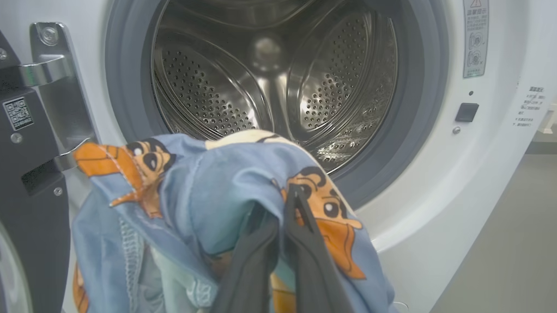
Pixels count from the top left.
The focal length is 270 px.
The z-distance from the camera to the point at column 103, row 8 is 0.191 meters.
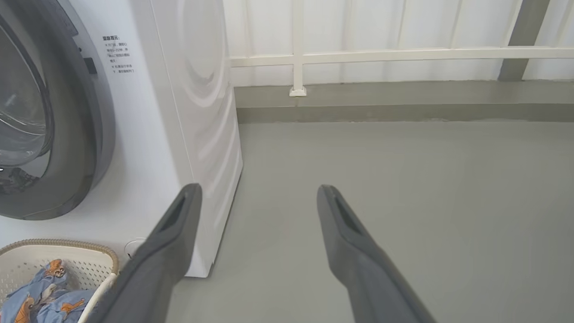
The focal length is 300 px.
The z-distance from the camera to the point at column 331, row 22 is 1.106 meters.
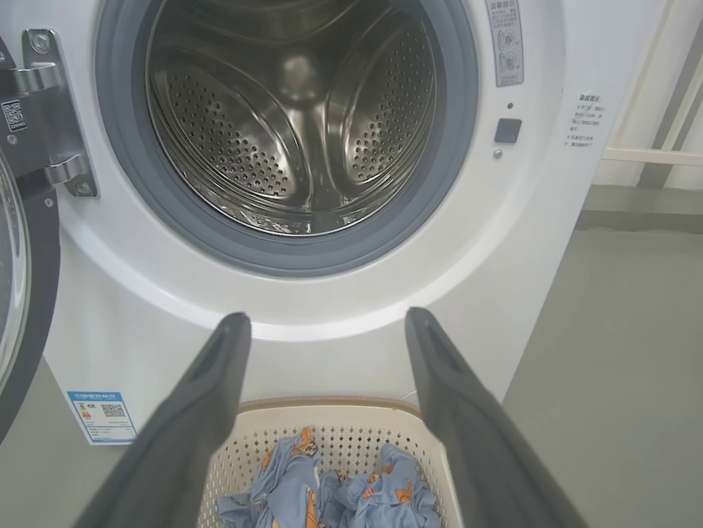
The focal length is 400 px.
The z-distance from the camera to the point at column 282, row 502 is 0.417 meters.
